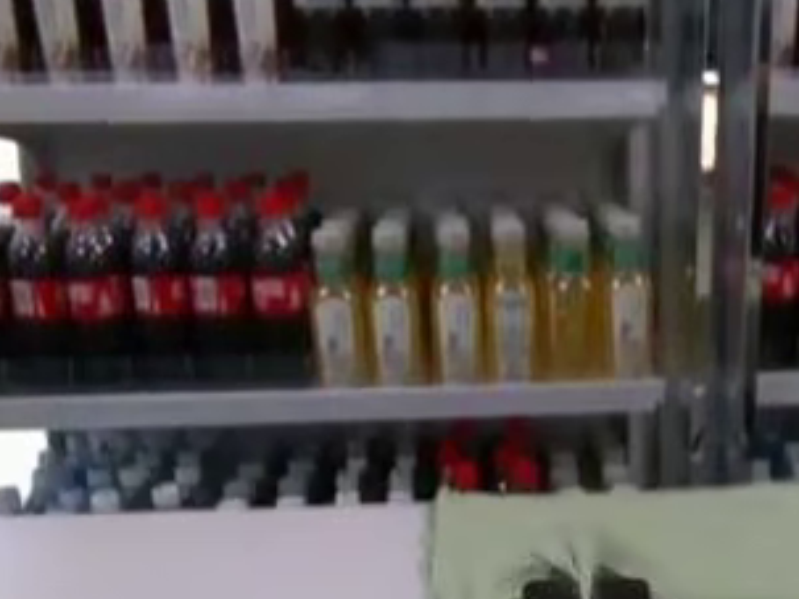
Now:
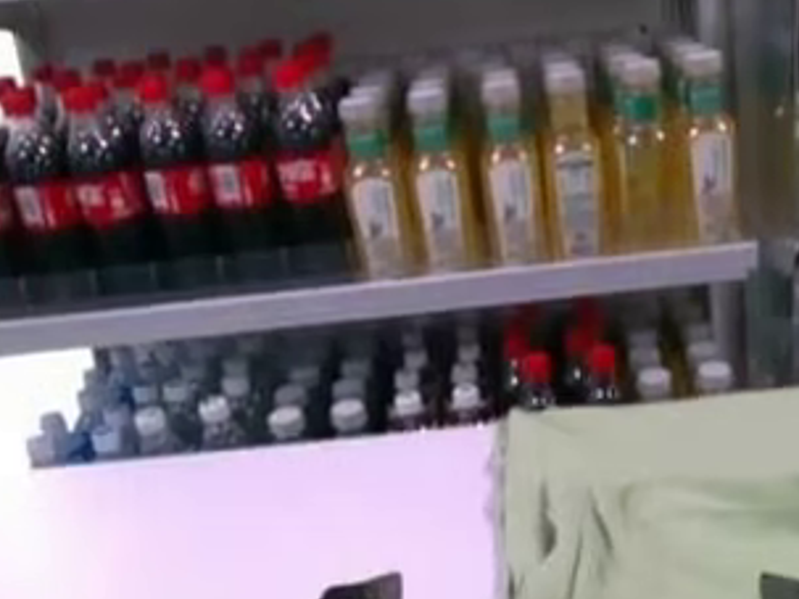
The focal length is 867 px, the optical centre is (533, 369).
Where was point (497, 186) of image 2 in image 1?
[443, 315]
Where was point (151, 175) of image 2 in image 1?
[138, 280]
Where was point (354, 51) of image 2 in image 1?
[327, 196]
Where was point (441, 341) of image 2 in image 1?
[382, 449]
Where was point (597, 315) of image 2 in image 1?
[524, 435]
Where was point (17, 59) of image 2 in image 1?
[18, 170]
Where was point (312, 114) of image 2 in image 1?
[287, 240]
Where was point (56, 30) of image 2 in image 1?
[57, 149]
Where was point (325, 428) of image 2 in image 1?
hidden
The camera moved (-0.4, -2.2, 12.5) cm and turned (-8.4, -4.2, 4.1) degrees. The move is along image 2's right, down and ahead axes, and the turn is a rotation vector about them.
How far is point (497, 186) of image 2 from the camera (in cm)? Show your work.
Same point in image 1: (443, 315)
Lens distortion: small
Corrected for the turn = (443, 315) rotated by (8.4, 4.2, -4.1) degrees = (498, 190)
Disparity in y = 190 − 186 = 4 px, too small to triangulate
Depth by eye ≈ 92.5 cm
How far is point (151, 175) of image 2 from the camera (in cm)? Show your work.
Same point in image 1: (138, 280)
Lens distortion: small
Corrected for the turn = (138, 280) rotated by (8.4, 4.2, -4.1) degrees = (194, 180)
Disparity in x = 194 − 151 = 43 px
Pixels from centre = 194 − 533 = -339 px
Depth = (focal length × move right − pixels from centre × move ahead) / disparity = (867 × (-0.4) − (-339) × 12.5) / 43 = (-346.8 − (-4237.5)) / 43 = 3890.7 / 43 = 90.5 cm
